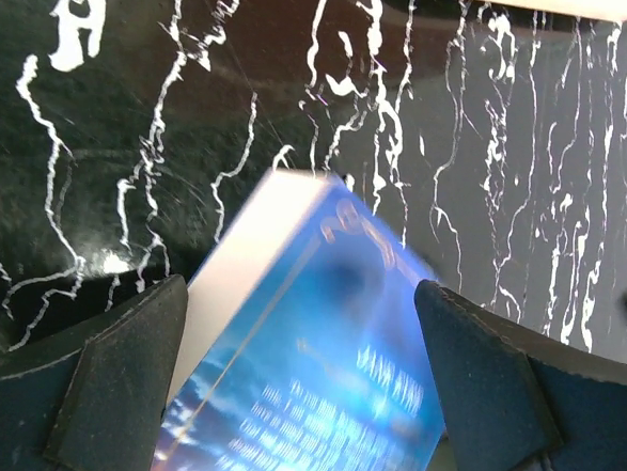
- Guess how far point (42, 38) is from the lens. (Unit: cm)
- Approximately 12.5 centimetres.
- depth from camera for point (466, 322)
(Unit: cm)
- Estimated at 10.9 centimetres.
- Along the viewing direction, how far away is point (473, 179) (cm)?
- That's 26.0 centimetres.
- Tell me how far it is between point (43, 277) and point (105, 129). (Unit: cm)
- 5.1 centimetres
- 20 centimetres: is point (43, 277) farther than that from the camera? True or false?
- False.
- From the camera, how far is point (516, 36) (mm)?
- The depth is 284 millimetres.
